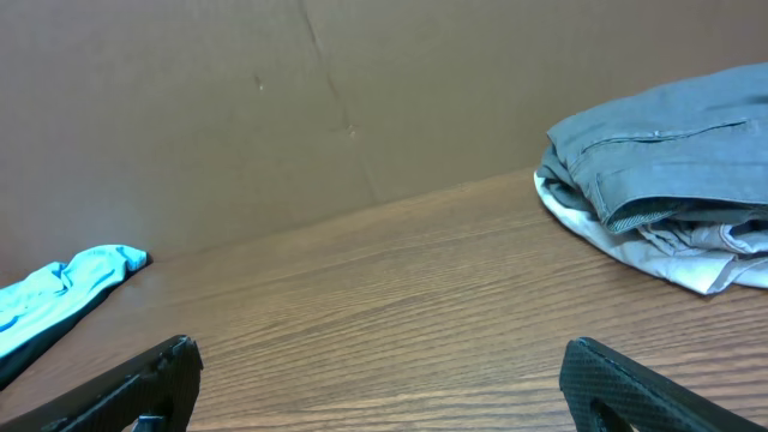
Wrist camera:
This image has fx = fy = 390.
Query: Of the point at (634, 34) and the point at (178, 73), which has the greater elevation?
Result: The point at (178, 73)
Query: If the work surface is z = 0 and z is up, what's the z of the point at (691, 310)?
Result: 0.0 centimeters
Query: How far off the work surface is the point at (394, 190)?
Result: 1.9 centimeters
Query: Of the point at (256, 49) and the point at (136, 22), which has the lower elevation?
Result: The point at (256, 49)
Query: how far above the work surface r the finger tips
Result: 18.6 centimeters
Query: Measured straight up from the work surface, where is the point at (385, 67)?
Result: 20.5 centimeters
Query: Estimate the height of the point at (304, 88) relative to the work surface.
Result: 21.2 centimeters
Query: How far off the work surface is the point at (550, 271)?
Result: 0.0 centimeters
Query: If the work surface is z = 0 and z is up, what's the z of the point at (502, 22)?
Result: 21.3 centimeters
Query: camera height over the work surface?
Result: 25.5 centimeters
